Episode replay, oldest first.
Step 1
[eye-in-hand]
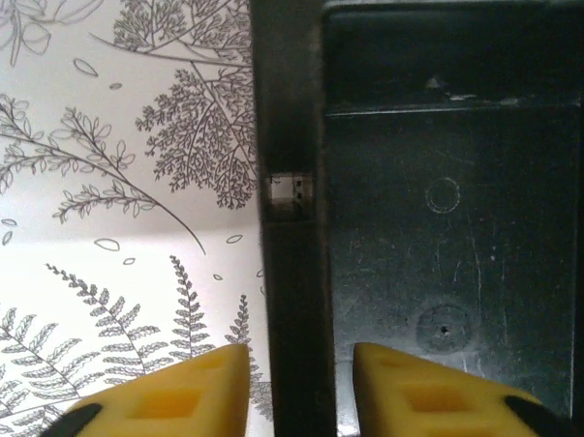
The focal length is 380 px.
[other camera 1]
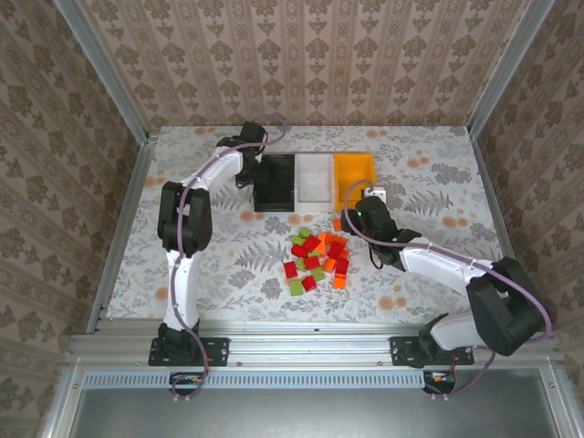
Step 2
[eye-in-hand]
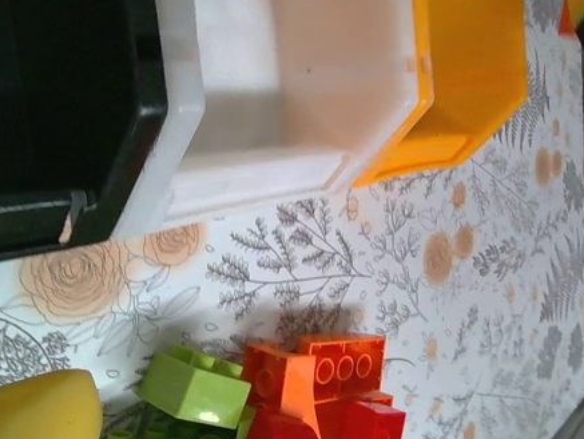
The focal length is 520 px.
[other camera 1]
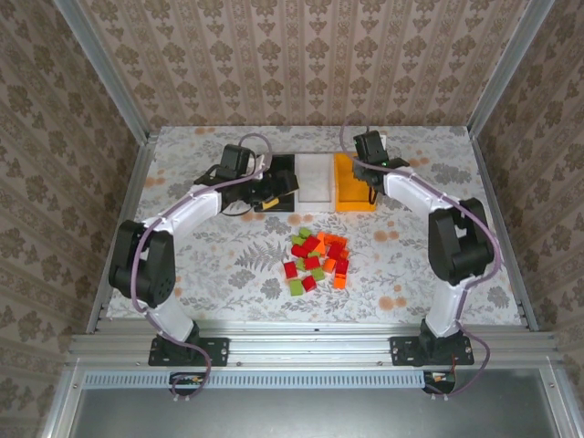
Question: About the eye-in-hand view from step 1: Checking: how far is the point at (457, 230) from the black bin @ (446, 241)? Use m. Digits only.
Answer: 0.005

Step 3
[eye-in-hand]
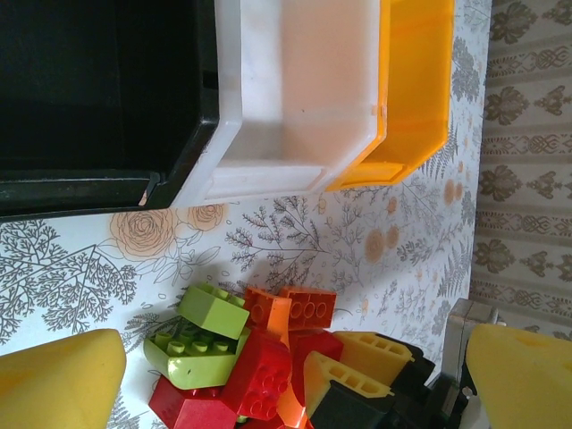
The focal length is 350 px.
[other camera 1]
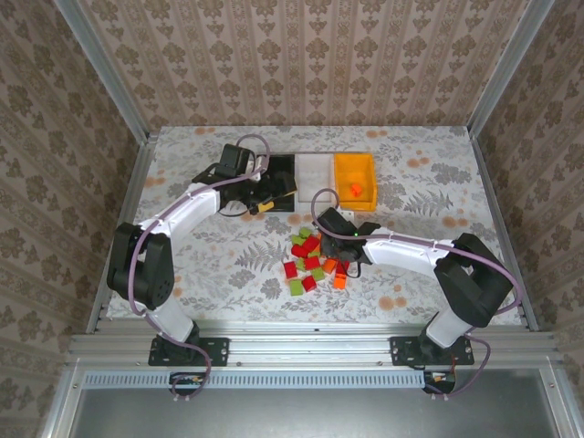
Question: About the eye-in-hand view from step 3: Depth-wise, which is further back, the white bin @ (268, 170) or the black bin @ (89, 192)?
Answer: white bin

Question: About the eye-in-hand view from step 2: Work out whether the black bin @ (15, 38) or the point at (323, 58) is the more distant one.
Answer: point at (323, 58)

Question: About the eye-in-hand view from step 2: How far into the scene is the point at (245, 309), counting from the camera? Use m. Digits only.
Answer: 0.264

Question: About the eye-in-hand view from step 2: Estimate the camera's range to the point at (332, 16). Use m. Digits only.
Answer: 0.238

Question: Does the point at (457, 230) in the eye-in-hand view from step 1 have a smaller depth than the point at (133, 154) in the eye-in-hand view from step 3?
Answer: Yes

